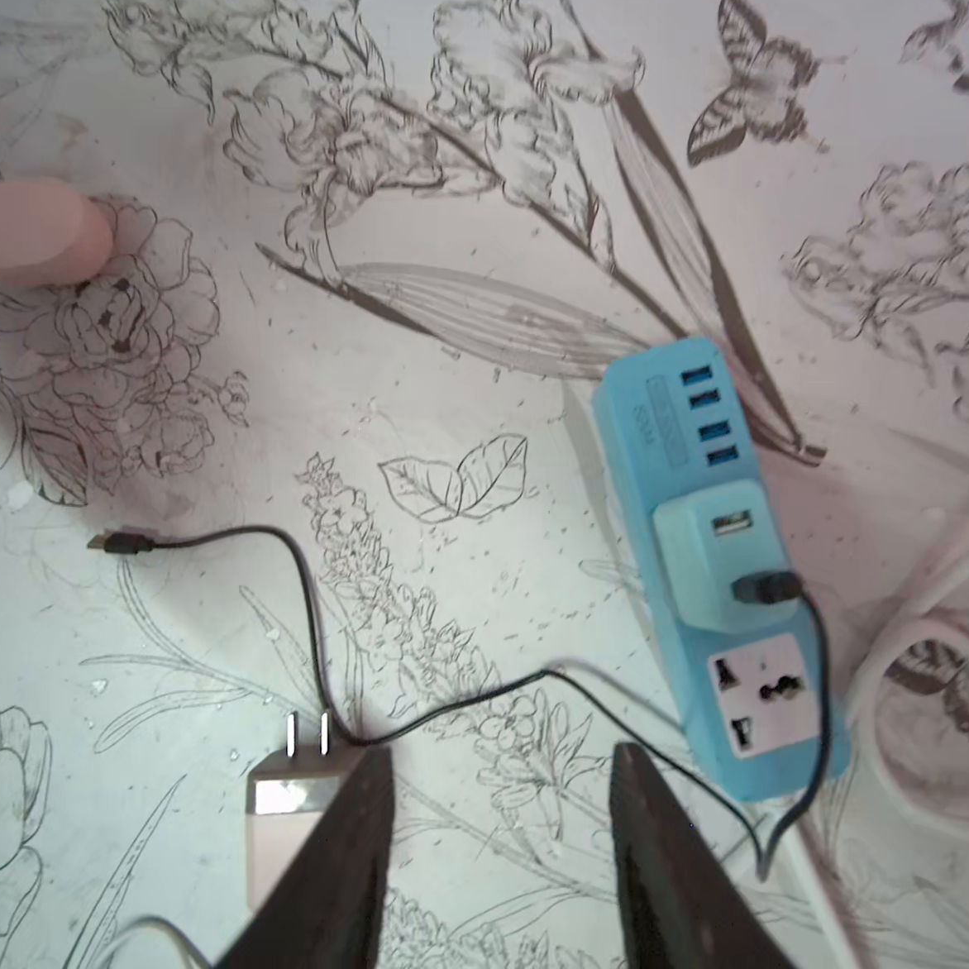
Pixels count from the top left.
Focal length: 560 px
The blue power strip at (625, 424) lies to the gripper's right.
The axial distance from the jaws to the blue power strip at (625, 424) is 14cm.
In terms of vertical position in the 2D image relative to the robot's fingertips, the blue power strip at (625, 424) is further up.
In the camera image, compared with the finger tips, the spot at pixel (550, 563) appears higher.
